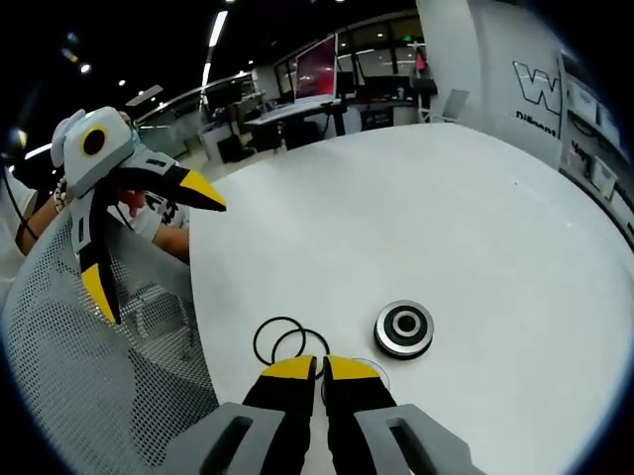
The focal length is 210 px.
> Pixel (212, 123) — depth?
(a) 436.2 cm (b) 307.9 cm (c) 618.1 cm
(b) 307.9 cm
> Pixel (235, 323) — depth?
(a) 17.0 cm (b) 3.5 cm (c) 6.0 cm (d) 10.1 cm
(a) 17.0 cm
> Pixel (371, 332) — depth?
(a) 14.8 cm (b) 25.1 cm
(a) 14.8 cm
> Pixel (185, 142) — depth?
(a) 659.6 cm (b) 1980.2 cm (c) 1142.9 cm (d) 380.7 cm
(d) 380.7 cm
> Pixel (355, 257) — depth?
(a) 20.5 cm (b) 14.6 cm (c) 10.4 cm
(a) 20.5 cm
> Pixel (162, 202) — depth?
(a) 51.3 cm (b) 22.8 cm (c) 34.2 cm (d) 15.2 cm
(a) 51.3 cm
